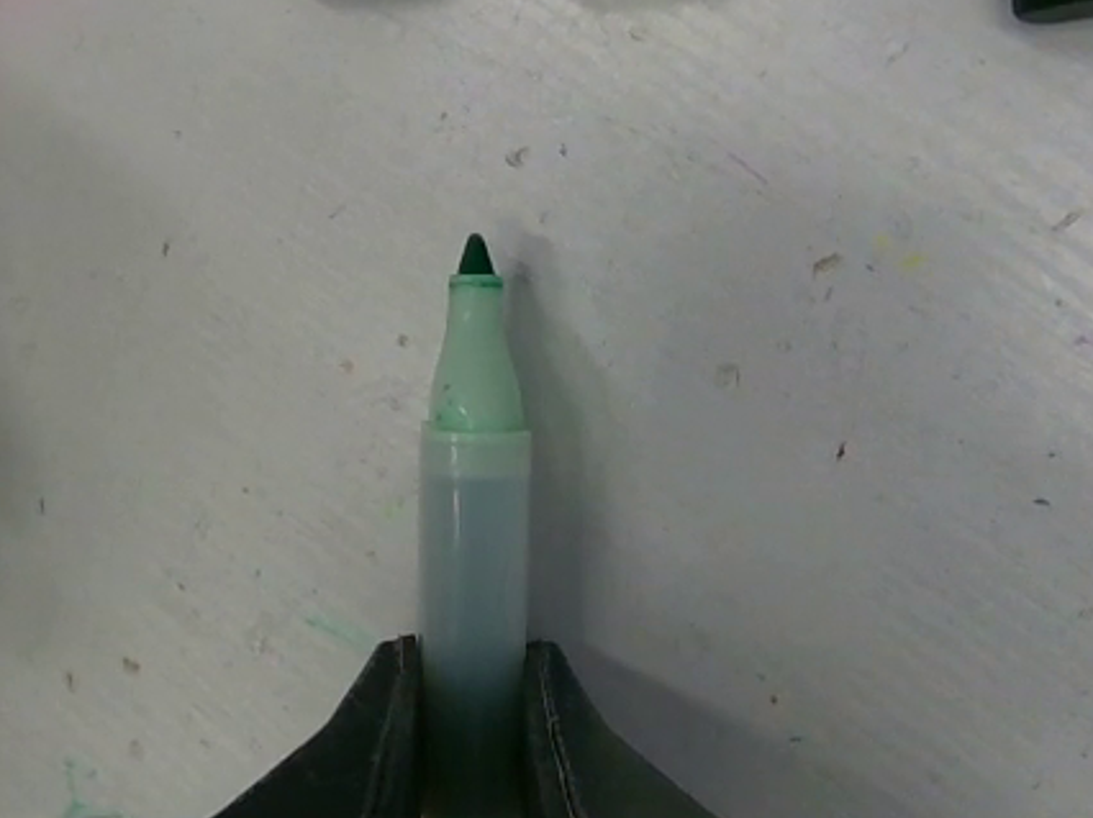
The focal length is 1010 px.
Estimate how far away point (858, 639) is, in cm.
13.5
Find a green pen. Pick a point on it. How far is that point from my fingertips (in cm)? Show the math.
Where the fingertips would meet: pixel (472, 619), depth ~ 14.9 cm
Green pen: pixel (475, 437), depth ~ 12.7 cm
Ahead = object depth - fingertip depth = 12.7 - 14.9 = -2.2 cm
Right of the fingertips ~ 0.1 cm
Down from the fingertips ~ -2.5 cm
Distance = sqrt(ahead**2 + right**2 + down**2) = sqrt((-2.2)**2 + 0.1**2 + (-2.5)**2) = 3.3 cm
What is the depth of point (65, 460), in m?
0.18
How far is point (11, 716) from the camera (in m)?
0.20
